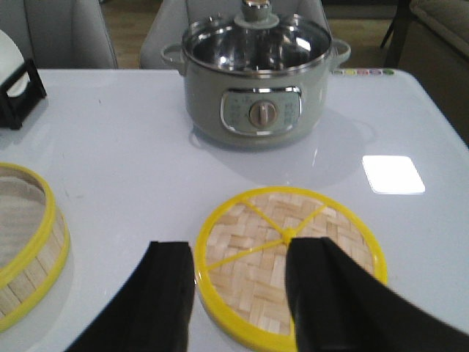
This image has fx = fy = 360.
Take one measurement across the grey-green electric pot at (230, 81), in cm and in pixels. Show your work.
Real size ≈ 24.7 cm
Edge pixels: (182, 41), (322, 108)
Size in pixels = √((322 - 182)² + (108 - 41)²) = 155 px
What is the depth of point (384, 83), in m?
0.756
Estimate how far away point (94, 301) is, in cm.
39.7
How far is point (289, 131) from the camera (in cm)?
55.7
